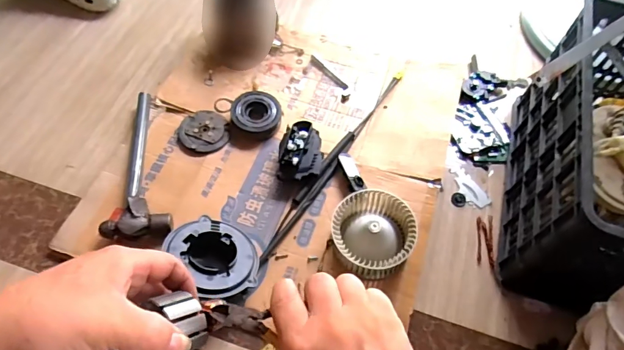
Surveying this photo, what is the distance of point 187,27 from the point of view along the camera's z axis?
1.09 m

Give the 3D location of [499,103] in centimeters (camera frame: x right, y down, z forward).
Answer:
(43.6, -16.5, 100.1)

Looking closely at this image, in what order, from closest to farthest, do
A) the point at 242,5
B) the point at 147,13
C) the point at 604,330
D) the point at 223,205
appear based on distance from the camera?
the point at 604,330 → the point at 223,205 → the point at 242,5 → the point at 147,13

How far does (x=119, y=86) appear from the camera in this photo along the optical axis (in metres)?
0.99

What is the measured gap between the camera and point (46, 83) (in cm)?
99.7

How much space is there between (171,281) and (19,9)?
3.850 feet

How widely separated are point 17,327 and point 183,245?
474 millimetres

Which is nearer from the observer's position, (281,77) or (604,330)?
(604,330)

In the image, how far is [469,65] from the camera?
1047 millimetres

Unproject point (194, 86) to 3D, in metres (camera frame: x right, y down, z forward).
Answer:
(-0.269, -0.203, 0.986)

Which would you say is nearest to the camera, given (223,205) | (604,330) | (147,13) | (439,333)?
(604,330)

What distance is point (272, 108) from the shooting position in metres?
0.91

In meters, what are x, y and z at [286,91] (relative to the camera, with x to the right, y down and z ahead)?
(-0.060, -0.194, 0.995)

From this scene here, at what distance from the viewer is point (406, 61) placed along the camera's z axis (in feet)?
3.39

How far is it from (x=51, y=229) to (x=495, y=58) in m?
1.05

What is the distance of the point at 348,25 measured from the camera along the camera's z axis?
3.747 feet

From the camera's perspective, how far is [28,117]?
3.103 ft

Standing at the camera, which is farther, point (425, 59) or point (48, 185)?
point (425, 59)

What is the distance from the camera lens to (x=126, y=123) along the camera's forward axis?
929 millimetres

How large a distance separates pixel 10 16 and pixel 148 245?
31.39 inches

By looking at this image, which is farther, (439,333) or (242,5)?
(242,5)

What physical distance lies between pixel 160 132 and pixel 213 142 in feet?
0.39

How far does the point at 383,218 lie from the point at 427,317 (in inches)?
7.35
